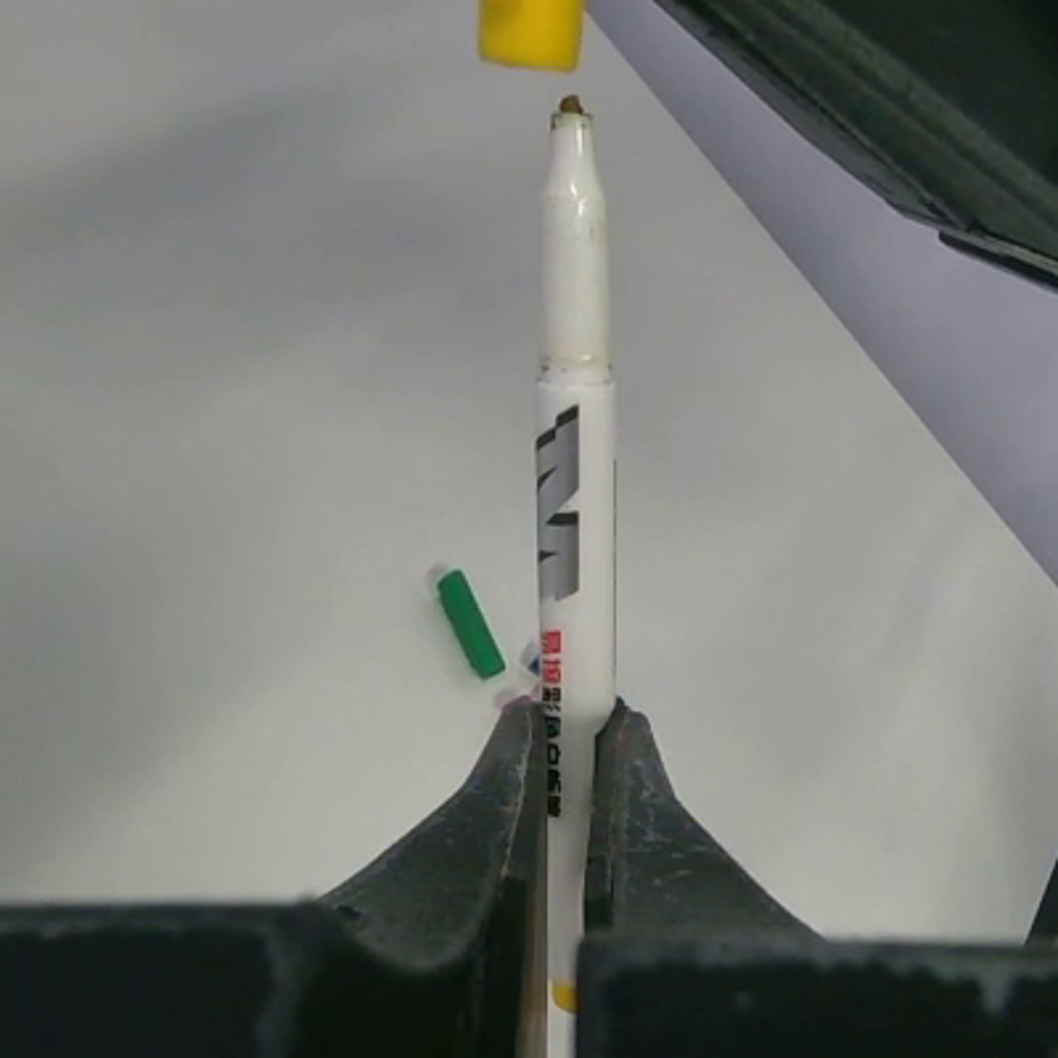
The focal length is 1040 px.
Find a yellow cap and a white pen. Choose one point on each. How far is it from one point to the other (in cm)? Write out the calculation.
Yellow cap: at (530, 9), depth ~ 10.4 cm
White pen: at (575, 382), depth ~ 12.0 cm
Difference in the image plane ~ 3.4 cm
Depth difference = 12.0 - 10.4 = 1.6 cm
Straight-line distance = sqrt(difference in the image plane**2 + depth difference**2) = sqrt(3.4**2 + 1.6**2) = 3.8 cm
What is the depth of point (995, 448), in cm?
69.5
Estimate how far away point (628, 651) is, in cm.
44.0
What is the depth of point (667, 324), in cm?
55.6
